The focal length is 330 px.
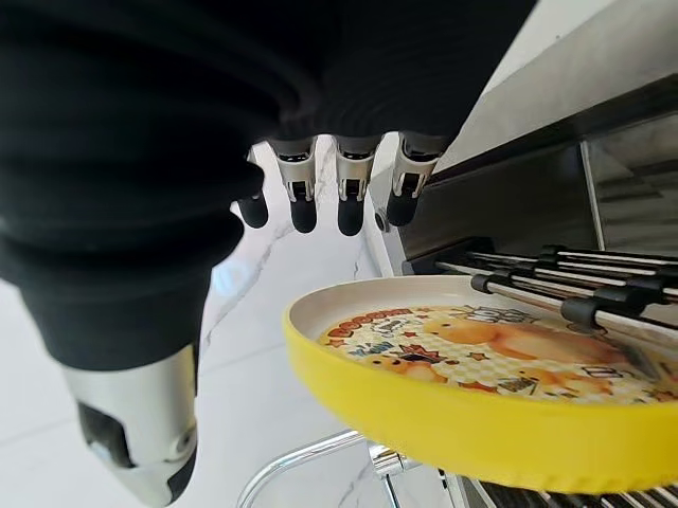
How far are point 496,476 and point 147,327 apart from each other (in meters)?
0.104

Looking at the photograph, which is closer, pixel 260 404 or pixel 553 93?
pixel 553 93

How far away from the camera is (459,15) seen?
0.187 ft

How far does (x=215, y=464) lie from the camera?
1.610ft

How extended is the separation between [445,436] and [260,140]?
0.096 meters

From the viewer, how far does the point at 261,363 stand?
0.495 meters

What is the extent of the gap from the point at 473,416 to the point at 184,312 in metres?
0.082

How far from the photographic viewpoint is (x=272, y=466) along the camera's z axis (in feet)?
1.637

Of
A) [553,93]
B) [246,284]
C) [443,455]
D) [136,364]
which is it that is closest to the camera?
[136,364]

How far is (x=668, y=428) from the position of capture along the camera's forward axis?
0.083 m

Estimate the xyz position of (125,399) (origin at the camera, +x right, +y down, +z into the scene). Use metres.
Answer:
(-0.040, 0.026, 0.069)

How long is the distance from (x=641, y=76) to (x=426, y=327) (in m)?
0.135

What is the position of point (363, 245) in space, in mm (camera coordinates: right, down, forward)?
(61, -39, 481)

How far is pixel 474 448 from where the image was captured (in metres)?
0.097

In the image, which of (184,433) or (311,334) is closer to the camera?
(184,433)

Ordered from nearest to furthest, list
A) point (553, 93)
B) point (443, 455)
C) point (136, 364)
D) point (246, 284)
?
point (136, 364), point (443, 455), point (553, 93), point (246, 284)

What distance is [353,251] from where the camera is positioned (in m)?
0.481

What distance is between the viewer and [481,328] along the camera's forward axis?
163mm

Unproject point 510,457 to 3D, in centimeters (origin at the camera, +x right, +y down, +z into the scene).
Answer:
(5.4, 5.3, 9.5)

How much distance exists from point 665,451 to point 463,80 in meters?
0.107

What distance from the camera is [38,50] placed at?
0.124 feet

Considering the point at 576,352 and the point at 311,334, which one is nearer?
the point at 576,352

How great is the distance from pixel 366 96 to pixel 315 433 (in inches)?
20.91
